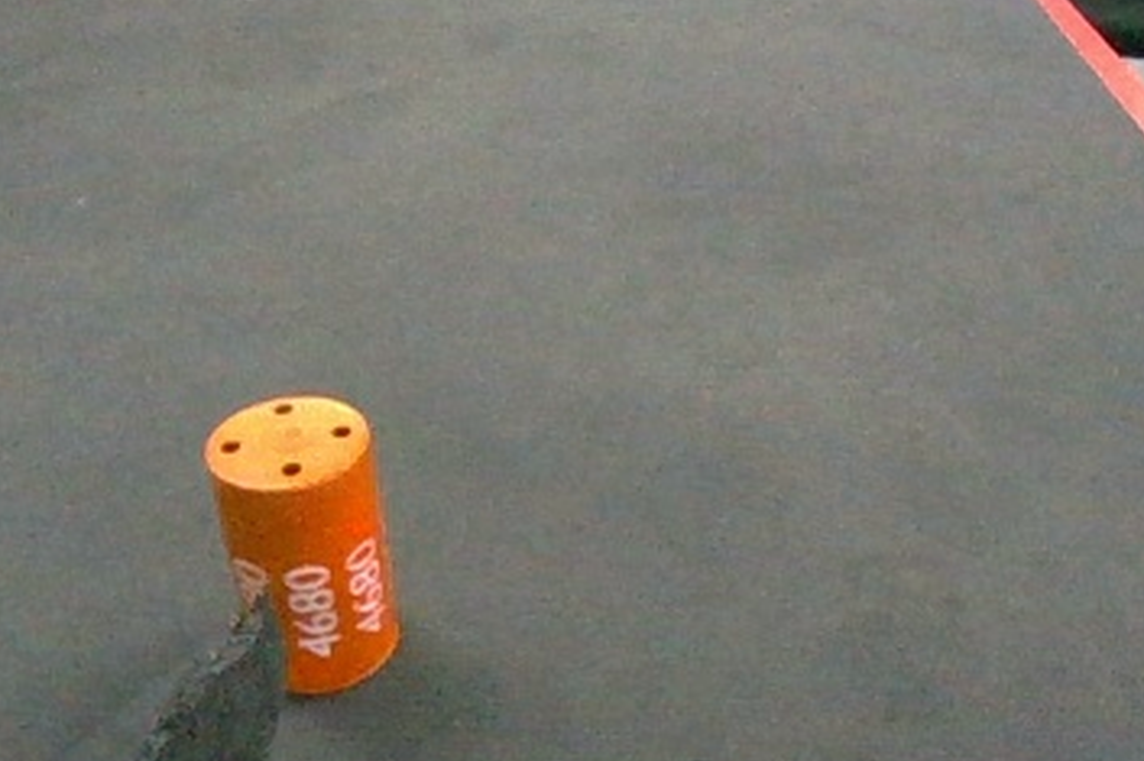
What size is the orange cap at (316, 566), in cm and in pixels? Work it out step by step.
Physical size ≈ 9.0 cm
Endpoints: (277, 399), (346, 688)
Size in the image = sqrt((346 - 277)^2 + (688 - 399)^2) = 297 px
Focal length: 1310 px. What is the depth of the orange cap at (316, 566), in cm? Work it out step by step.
Distance = focal length * physical size / size in the image = 1310 * 9.0 / 297 = 39.7 cm
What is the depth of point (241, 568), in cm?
37.0
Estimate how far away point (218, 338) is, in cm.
57.7
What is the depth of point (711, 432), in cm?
51.9
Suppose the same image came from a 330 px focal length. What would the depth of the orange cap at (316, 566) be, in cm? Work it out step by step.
Distance = focal length * physical size / size in the image = 330 * 9.0 / 297 = 10.0 cm
